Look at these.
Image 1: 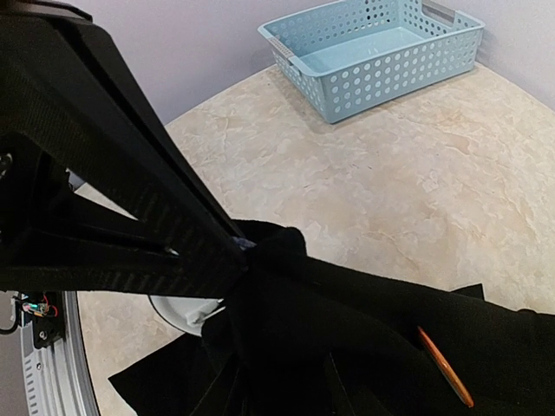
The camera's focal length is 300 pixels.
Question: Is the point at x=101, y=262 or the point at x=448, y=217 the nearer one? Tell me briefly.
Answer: The point at x=101, y=262 is nearer the lens.

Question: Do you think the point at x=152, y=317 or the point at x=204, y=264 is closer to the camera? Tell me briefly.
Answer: The point at x=204, y=264 is closer to the camera.

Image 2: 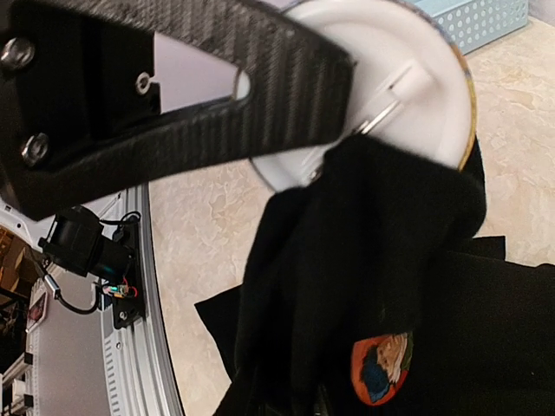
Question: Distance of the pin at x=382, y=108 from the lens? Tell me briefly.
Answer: About 4.2 centimeters.

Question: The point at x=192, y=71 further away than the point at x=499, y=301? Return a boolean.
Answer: true

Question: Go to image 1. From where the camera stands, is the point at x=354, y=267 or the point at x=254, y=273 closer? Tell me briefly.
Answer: Going with the point at x=254, y=273.

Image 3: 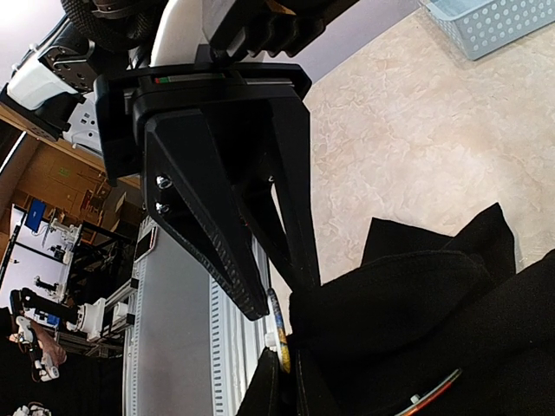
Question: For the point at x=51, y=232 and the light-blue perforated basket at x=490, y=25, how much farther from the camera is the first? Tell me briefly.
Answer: Around 236.9 centimeters, I think.

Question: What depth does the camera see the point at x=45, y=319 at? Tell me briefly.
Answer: The depth is 223.1 centimeters.

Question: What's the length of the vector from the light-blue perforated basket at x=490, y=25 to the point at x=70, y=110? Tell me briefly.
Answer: Around 58.0 centimeters, point to point.

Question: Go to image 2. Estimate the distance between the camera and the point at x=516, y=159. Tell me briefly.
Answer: About 21.9 centimeters.

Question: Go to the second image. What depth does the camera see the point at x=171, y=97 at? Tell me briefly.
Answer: The point at x=171, y=97 sits about 47.5 centimeters away.

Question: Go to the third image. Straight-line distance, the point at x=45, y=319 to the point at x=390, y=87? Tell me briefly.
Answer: Just about 343.9 centimeters.

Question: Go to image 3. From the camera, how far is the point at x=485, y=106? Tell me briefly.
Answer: Close to 28.2 centimeters.

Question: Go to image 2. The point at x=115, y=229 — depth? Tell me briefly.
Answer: Estimated at 49.1 centimeters.

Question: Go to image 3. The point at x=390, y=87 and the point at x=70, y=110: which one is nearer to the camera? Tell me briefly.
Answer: Should be the point at x=70, y=110.

